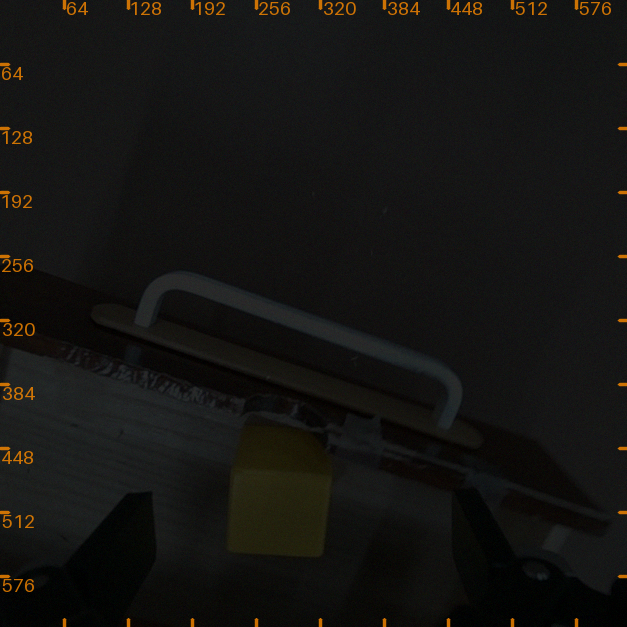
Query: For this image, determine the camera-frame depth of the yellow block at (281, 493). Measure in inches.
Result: 9.4
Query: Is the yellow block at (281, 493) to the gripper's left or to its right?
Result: left
